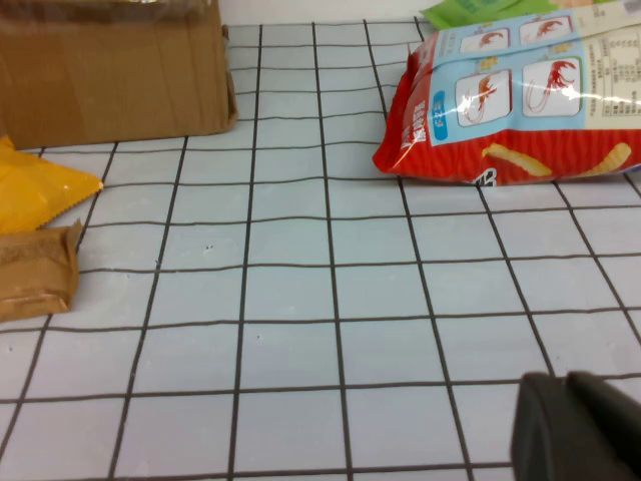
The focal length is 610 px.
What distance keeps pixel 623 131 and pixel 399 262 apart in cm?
15.9

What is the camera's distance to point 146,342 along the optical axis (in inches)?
12.08

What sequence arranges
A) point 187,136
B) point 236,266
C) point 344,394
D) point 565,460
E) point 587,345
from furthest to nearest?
point 187,136 → point 236,266 → point 587,345 → point 344,394 → point 565,460

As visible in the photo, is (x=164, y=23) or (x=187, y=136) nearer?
(x=164, y=23)

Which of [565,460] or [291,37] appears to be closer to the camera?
[565,460]

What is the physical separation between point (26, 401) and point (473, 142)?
0.943ft

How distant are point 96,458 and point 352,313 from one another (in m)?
0.141

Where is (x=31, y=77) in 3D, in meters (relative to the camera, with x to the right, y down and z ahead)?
(-0.183, -0.112, 0.391)

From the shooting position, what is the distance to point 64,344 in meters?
0.305

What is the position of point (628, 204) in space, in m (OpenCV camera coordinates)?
(0.202, -0.031, 0.398)

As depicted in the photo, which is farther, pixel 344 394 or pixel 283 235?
pixel 283 235

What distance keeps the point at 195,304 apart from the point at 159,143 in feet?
0.533

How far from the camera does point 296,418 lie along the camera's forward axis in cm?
27.7

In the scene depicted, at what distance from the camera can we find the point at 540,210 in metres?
0.392

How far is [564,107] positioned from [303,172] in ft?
0.553

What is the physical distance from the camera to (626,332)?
0.319 metres

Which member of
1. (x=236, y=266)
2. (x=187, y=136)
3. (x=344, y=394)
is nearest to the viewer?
(x=344, y=394)

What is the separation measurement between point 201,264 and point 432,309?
0.132 metres

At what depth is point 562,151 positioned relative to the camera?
38.2cm

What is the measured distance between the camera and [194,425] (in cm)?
27.4

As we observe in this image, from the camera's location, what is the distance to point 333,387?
290mm

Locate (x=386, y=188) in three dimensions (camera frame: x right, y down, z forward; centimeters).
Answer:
(4.6, -4.3, 40.6)

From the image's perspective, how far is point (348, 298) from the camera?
33.2 centimetres
